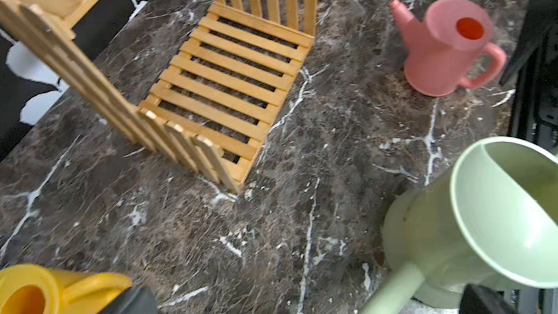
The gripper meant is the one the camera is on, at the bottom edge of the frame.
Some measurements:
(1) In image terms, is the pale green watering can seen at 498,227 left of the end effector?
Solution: No
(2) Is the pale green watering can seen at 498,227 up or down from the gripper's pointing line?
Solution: Down
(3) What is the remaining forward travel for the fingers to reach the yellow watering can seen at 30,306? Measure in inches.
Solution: Around 5.7 in
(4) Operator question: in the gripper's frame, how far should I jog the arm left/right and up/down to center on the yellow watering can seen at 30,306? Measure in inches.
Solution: Left: 11.0 in, then down: 8.6 in
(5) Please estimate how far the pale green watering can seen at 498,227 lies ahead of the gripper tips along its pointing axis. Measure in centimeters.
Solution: Around 11.8 cm
